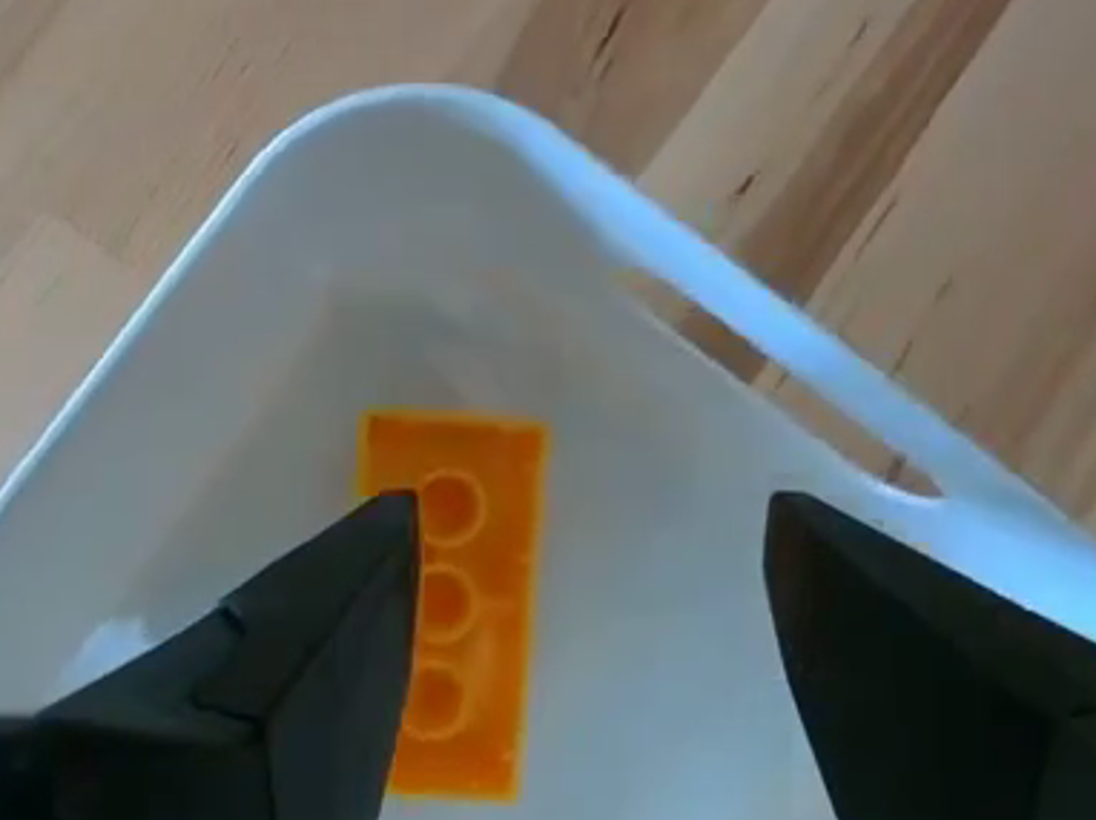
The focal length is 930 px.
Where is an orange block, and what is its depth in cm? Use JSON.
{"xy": [463, 457], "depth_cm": 15.4}
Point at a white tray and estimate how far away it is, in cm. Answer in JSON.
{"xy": [397, 270], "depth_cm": 18.6}
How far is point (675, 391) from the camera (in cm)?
19.2
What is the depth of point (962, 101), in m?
0.205
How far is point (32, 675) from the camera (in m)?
0.174
